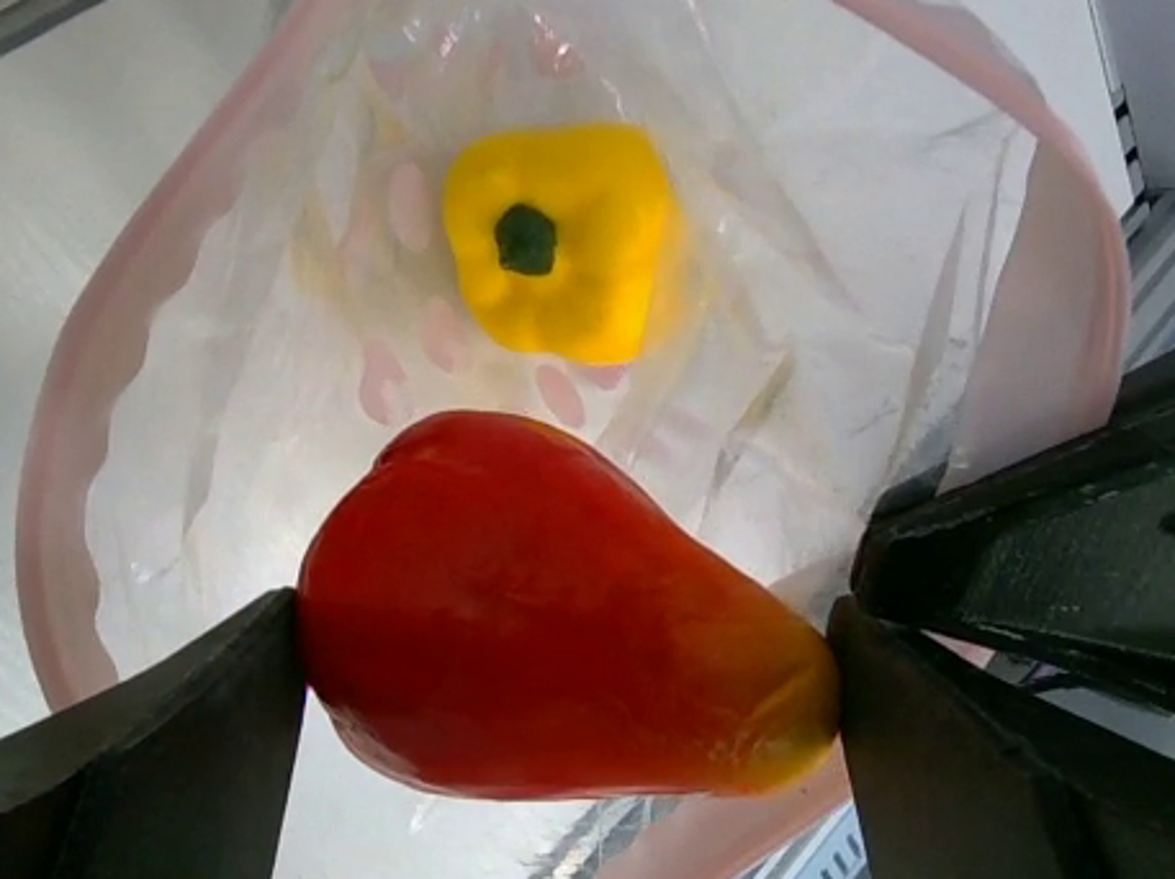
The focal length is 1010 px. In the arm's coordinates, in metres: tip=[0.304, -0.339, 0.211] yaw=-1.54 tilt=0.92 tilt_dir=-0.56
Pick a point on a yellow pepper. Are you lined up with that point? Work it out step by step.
Yellow pepper: at (561, 217)
Spot straight below the gripper: (577, 614)
Offset right in the picture ≈ 0.088 m
Offset up in the picture ≈ 0.075 m
Picture right, in the arm's axes = (cos(yaw), sin(yaw)) = (cos(-1.54), sin(-1.54)) = (0.031, -1.000)
Picture up, in the arm's axes = (-sin(yaw), cos(yaw)) = (1.000, 0.031)
Move = offset right × picture right + offset up × picture up = 0.088 × (0.031, -1.000) + 0.075 × (1.000, 0.031) = (0.078, -0.086) m
Target = tip + move = (0.304, -0.339) + (0.078, -0.086) = (0.382, -0.425) m
Length of the move = √(0.078² + (-0.086)²) = 0.116 m
Lined up (within 0.02 m)? 0.116 ≥ 0.02, so no
